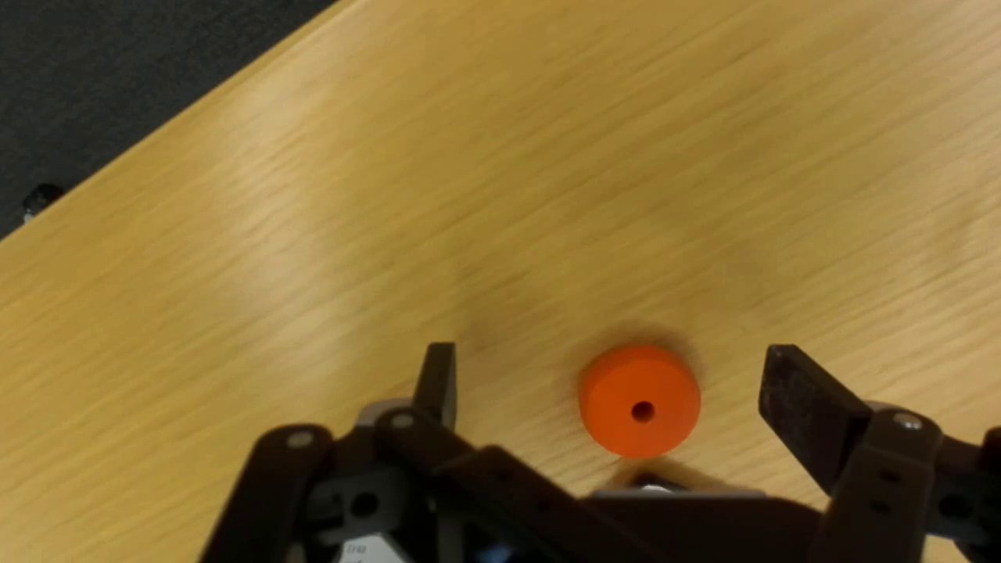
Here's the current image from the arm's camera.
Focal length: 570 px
Question: The orange disc width?
Answer: about 3.7 centimetres

Question: Depth of the orange disc from the viewer?
Answer: about 17.3 centimetres

Question: Where along the depth axis is the table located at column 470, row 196, counting from the camera?
Answer: about 16.5 centimetres

